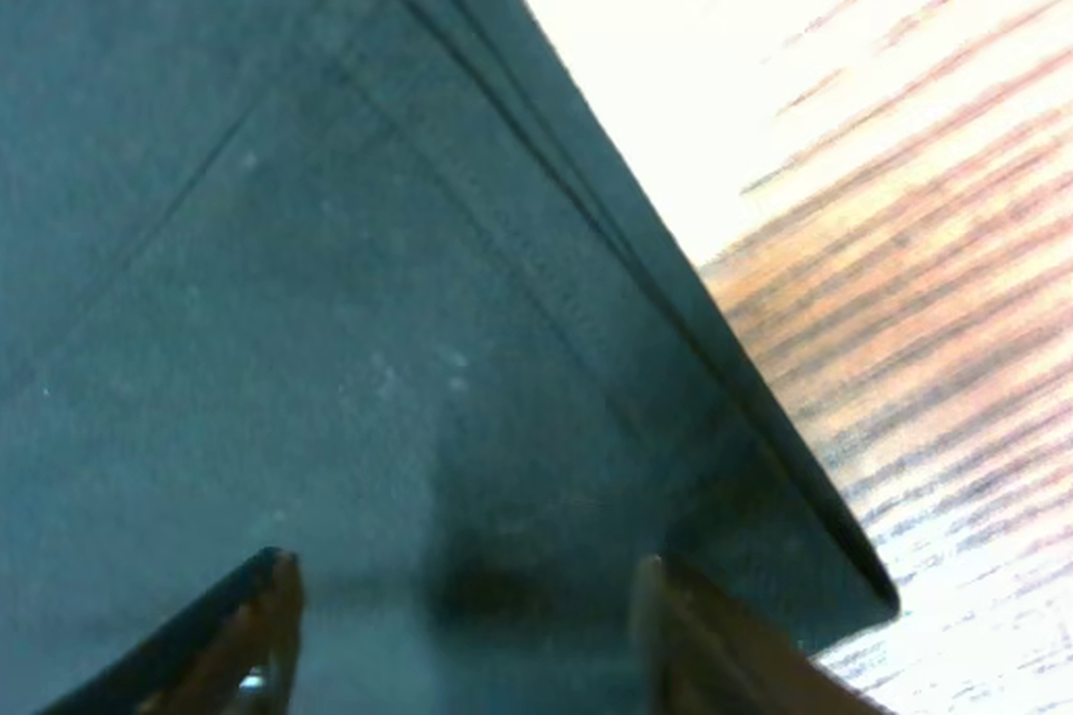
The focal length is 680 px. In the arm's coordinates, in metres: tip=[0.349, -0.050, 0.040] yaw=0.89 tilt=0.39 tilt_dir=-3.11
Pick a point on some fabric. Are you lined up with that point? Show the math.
Fabric: at (256, 292)
Going straight down, the gripper lands at: (527, 475)
Error right in the picture ≈ -0.064 m
Error up in the picture ≈ 0.037 m
Picture right, in the arm's axes = (cos(yaw), sin(yaw)) = (cos(0.89), sin(0.89)) = (0.629, 0.777)
Picture up, in the arm's axes = (-sin(yaw), cos(yaw)) = (-0.777, 0.629)
Move = error right × picture right + error up × picture up = -0.064 × (0.629, 0.777) + 0.037 × (-0.777, 0.629) = (-0.069, -0.026) m
New position = tip + move = (0.349, -0.050) + (-0.069, -0.026) = (0.280, -0.076) m
Length of the move = √((-0.069)² + (-0.026)²) = 0.074 m
Lined up (within 0.02 m)? 0.074 ≥ 0.02, so no
